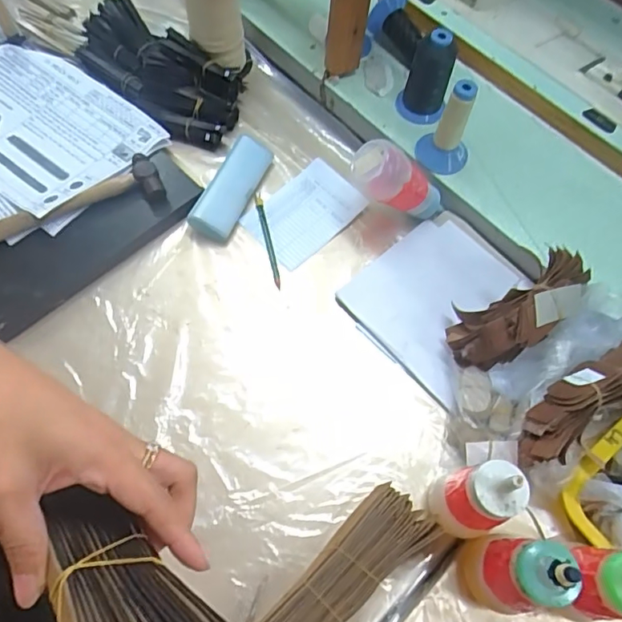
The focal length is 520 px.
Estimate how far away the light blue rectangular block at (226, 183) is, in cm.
67.9
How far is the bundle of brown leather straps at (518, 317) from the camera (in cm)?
54.8
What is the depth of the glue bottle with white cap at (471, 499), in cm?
46.2
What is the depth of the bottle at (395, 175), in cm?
64.1
